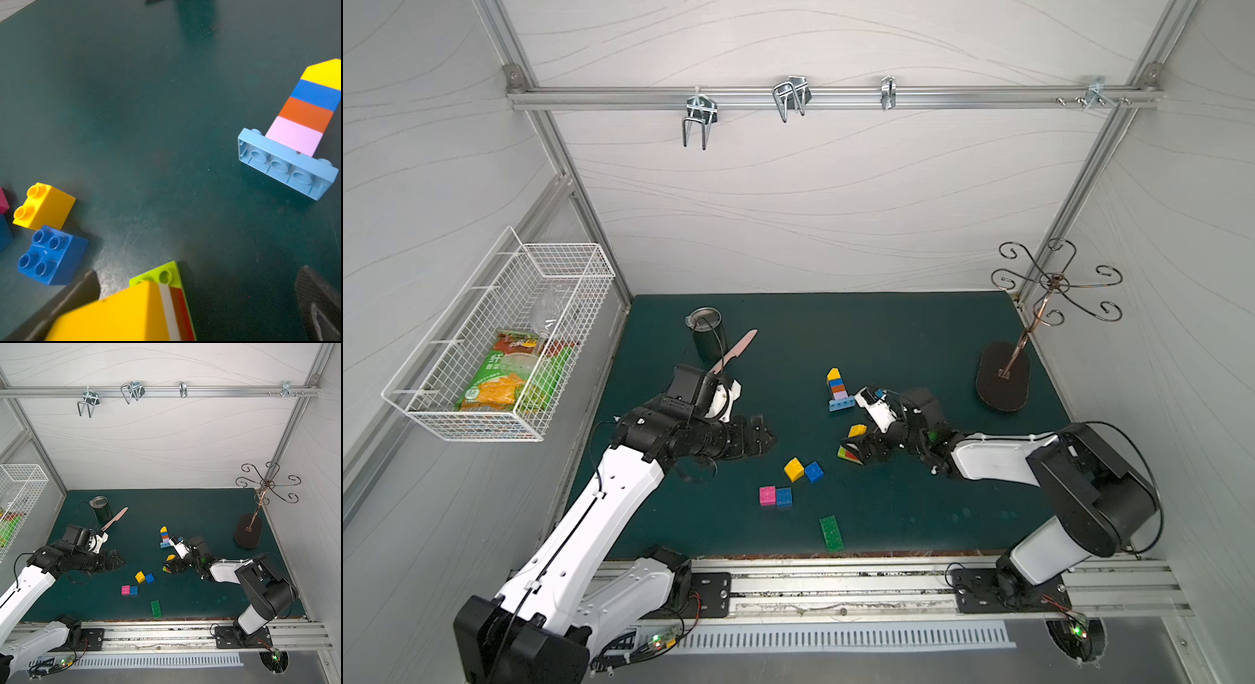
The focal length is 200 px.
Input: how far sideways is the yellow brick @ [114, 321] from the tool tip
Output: 0.8 in to the left
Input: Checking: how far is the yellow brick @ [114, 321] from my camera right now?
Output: ~2.1 in
